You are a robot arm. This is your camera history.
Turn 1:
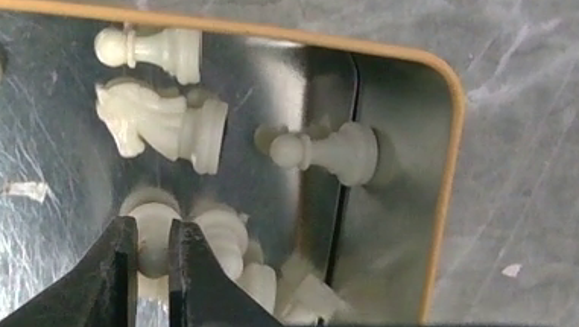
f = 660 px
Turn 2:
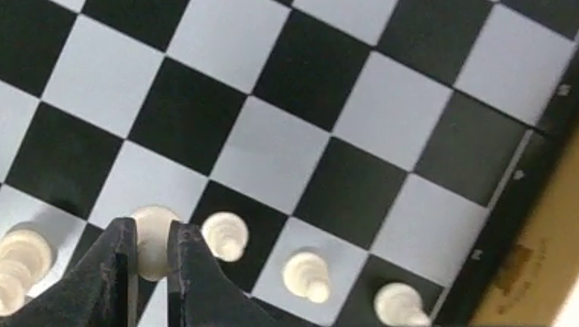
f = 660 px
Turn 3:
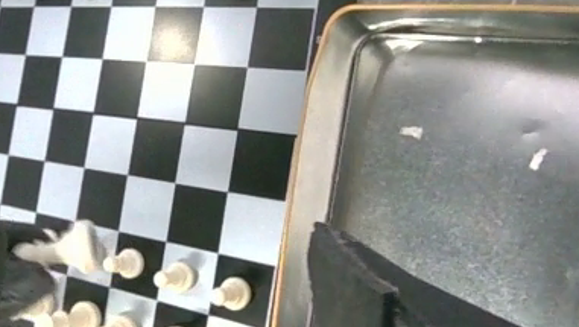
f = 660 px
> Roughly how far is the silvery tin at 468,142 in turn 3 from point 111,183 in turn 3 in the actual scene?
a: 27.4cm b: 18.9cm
b
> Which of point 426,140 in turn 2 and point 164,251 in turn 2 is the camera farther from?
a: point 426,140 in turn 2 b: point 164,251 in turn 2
a
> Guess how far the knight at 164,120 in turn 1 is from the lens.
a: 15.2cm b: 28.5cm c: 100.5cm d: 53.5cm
a
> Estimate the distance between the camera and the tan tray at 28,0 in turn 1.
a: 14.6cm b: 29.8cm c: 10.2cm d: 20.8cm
c
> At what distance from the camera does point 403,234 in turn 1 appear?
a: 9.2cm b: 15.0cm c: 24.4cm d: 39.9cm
b
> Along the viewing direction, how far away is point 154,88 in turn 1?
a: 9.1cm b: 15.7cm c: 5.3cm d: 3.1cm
b
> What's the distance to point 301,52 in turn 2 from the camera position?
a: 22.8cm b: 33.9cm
a
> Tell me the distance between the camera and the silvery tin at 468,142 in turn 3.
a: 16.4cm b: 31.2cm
b
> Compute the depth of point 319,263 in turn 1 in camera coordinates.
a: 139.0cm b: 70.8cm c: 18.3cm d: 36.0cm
c
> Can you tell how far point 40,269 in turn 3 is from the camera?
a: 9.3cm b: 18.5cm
b
